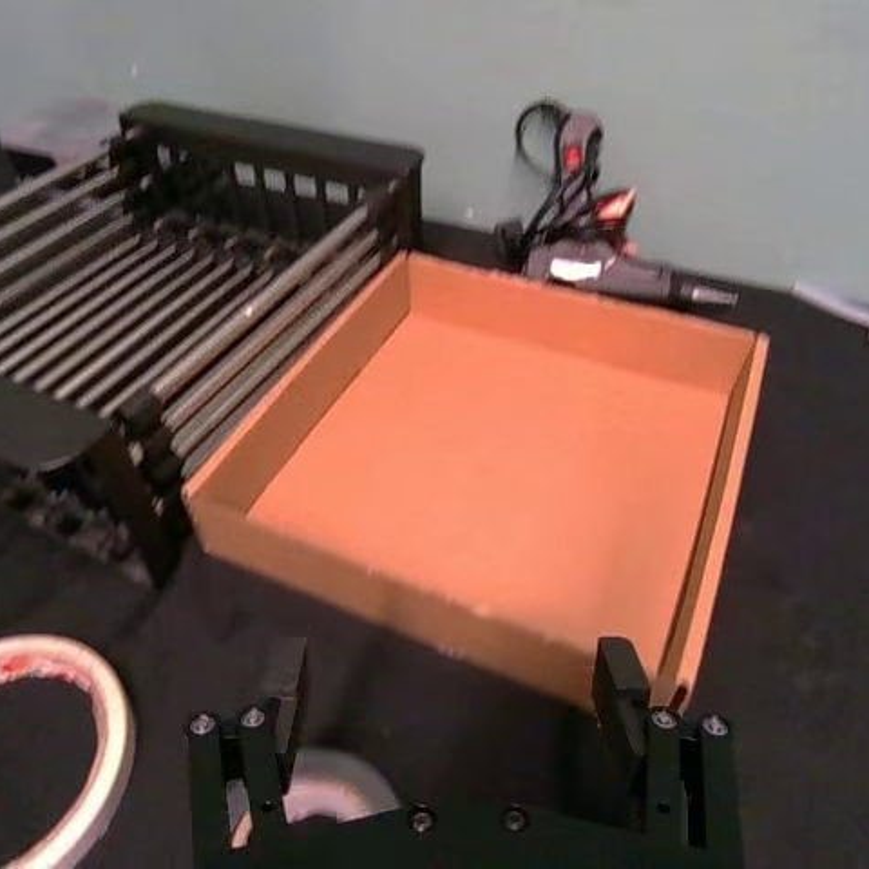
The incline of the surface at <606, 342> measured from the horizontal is 86°.
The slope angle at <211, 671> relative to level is 0°.
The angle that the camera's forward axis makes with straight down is 46°.
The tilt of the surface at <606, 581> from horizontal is 1°.
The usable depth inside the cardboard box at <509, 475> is 37 millimeters.
